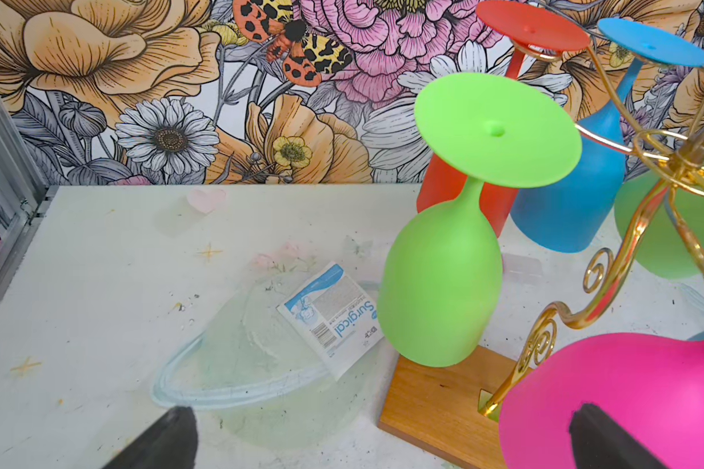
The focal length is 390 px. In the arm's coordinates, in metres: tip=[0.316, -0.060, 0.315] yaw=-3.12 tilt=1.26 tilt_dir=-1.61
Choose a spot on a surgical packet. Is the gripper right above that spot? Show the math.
Surgical packet: pixel (332, 320)
Where the gripper would land: below the image
Error right in the image ~ -0.008 m
Error up in the image ~ 0.209 m
Image right, in the arm's axes = (cos(yaw), sin(yaw)) = (cos(-3.12), sin(-3.12)) = (-1.000, -0.022)
Image up, in the arm's axes = (-sin(yaw), cos(yaw)) = (0.022, -1.000)
Move = error right * image right + error up * image up = -0.008 * (-1.000, -0.022) + 0.209 * (0.022, -1.000) = (0.013, -0.209) m
New position = tip + move = (0.316, -0.060) + (0.013, -0.209) = (0.329, -0.269) m
Length of the move = sqrt(0.013**2 + (-0.209)**2) = 0.209 m
Lined up (within 0.02 m)? 0.209 >= 0.02, so no
